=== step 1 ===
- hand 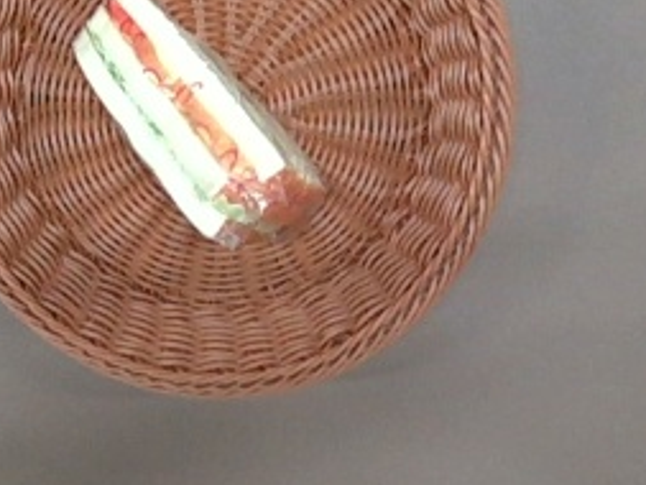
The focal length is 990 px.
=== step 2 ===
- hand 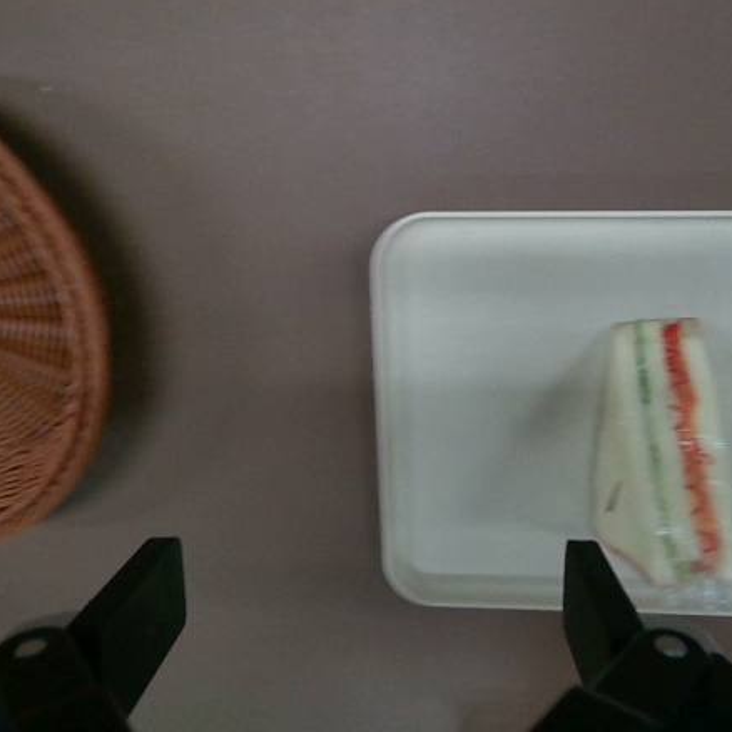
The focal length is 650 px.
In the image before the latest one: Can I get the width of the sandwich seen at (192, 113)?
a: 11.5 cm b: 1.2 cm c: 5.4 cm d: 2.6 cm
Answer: c: 5.4 cm
